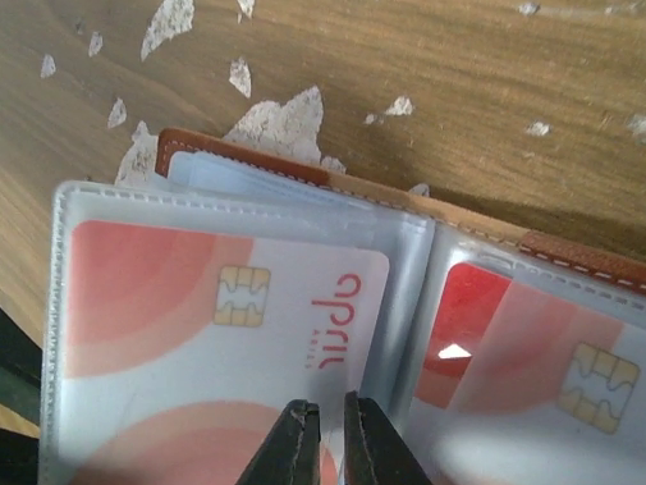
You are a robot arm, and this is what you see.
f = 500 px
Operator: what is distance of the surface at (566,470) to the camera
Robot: Maybe 0.072m.
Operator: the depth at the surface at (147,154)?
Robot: Close to 0.153m.
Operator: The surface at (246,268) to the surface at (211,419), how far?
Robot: Straight line: 0.029m.
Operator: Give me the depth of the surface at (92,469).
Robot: It's about 0.087m away.
